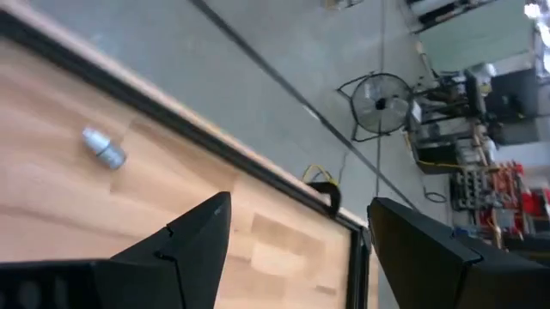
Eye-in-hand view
What's the distance from my viewpoint to the spot at pixel <91, 100>? Roughly is fine. Answer: Approx. 31 centimetres
Please tell me the depth of the spot at pixel <313, 42> as seen from the camera. Roughly is fine. Answer: Approx. 236 centimetres
Estimate the camera's range to the spot at pixel <280, 128>. Roughly is fine. Answer: Approx. 182 centimetres
